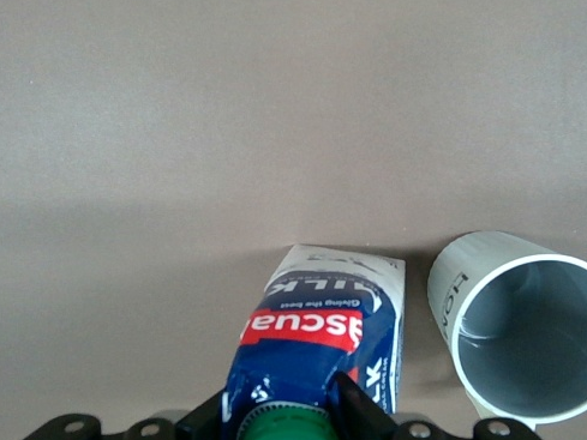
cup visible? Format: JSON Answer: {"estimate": true}
